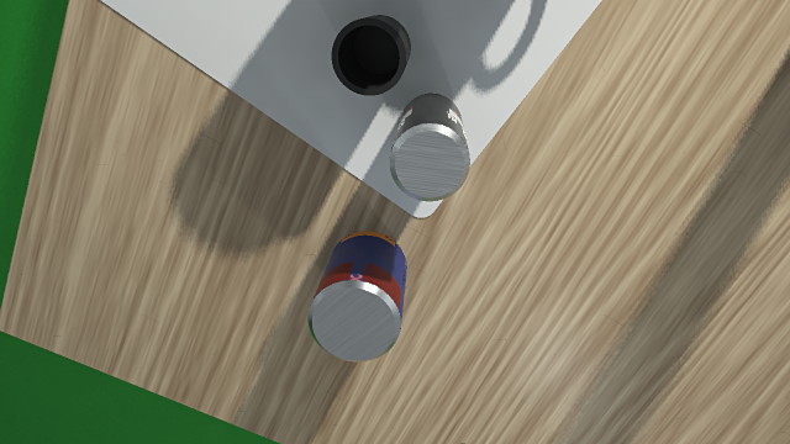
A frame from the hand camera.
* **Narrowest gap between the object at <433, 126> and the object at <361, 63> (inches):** 0.9
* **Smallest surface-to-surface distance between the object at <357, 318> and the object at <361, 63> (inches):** 5.4
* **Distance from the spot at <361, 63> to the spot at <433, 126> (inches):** 5.7
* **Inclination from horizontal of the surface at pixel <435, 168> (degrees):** 0
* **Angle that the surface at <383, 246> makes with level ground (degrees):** 90
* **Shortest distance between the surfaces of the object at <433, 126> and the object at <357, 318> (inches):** 3.4
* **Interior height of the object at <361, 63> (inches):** 3.3
